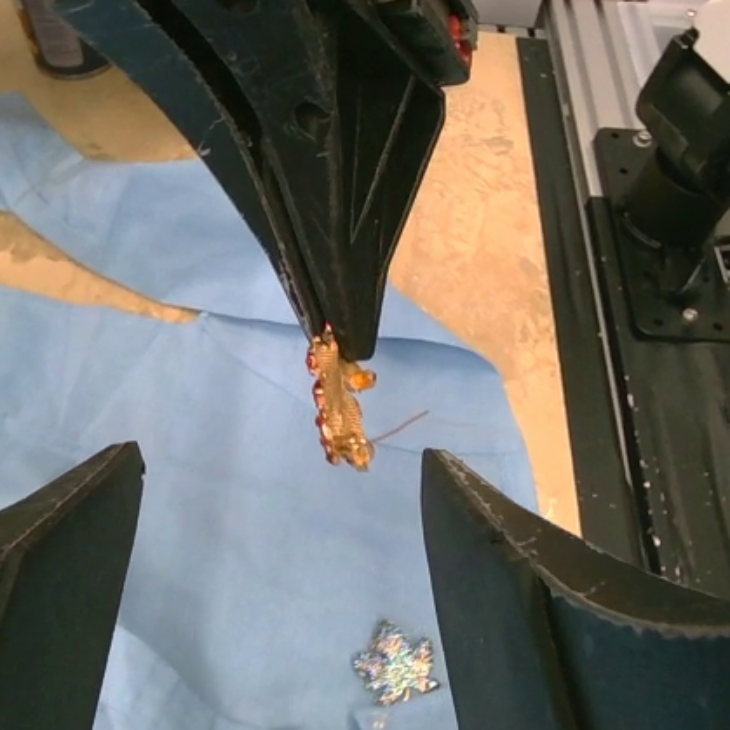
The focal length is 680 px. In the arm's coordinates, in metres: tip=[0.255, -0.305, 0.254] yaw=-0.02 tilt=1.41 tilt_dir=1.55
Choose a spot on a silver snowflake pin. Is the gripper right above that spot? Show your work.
Silver snowflake pin: pixel (394, 664)
Going straight down, the gripper lands at: (297, 642)
Gap right in the image ≈ 0.049 m
Gap up in the image ≈ -0.011 m
Image right, in the arm's axes = (cos(yaw), sin(yaw)) = (cos(-0.02), sin(-0.02)) = (1.000, -0.020)
Image up, in the arm's axes = (-sin(yaw), cos(yaw)) = (0.020, 1.000)
Move = gap right × image right + gap up × image up = 0.049 × (1.000, -0.020) + (-0.011) × (0.020, 1.000) = (0.049, -0.012) m
Target = tip + move = (0.255, -0.305) + (0.049, -0.012) = (0.304, -0.317) m
Length of the move = √(0.049² + (-0.012)²) = 0.050 m
Lined up (within 0.02 m)? 0.050 ≥ 0.02, so no
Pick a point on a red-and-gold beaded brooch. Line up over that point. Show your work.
Red-and-gold beaded brooch: pixel (342, 410)
Going straight down, the gripper lands at: (297, 642)
Gap right in the image ≈ 0.015 m
Gap up in the image ≈ 0.025 m
Image right, in the arm's axes = (cos(yaw), sin(yaw)) = (cos(-0.02), sin(-0.02)) = (1.000, -0.020)
Image up, in the arm's axes = (-sin(yaw), cos(yaw)) = (0.020, 1.000)
Move = gap right × image right + gap up × image up = 0.015 × (1.000, -0.020) + 0.025 × (0.020, 1.000) = (0.015, 0.025) m
Target = tip + move = (0.255, -0.305) + (0.015, 0.025) = (0.270, -0.280) m
Length of the move = √(0.015² + 0.025²) = 0.029 m
Lined up to begin with (within 0.02 m)? 0.029 ≥ 0.02, so no
